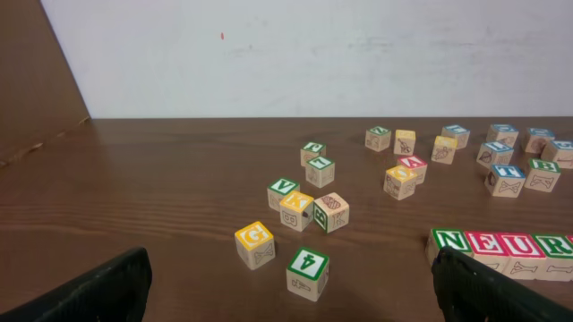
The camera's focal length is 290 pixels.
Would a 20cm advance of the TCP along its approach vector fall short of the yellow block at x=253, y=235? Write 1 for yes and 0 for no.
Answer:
0
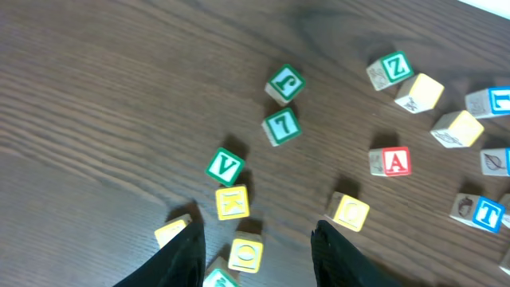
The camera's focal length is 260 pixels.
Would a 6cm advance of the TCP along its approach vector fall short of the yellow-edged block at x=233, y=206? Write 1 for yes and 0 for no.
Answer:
1
